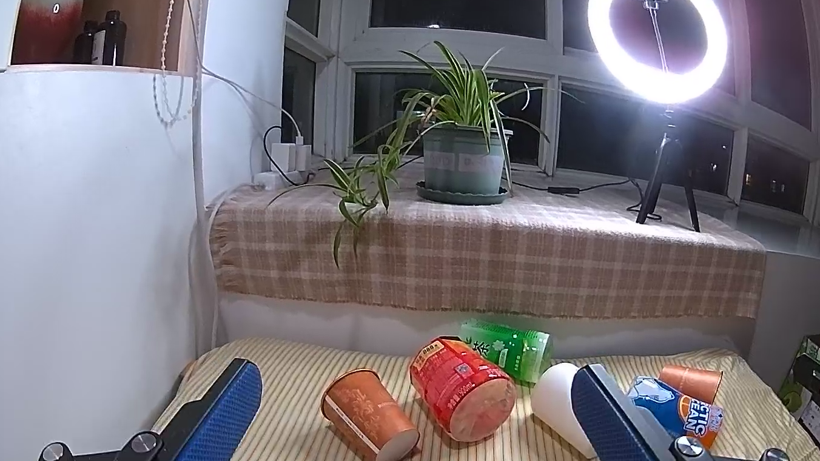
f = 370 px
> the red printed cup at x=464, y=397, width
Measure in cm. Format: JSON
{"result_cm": 8.2}
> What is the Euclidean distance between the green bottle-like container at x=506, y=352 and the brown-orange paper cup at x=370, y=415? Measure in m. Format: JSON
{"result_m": 0.205}
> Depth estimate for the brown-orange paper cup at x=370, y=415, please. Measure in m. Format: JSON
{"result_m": 0.322}
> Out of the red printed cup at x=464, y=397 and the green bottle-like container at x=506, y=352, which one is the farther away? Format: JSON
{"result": "green bottle-like container"}
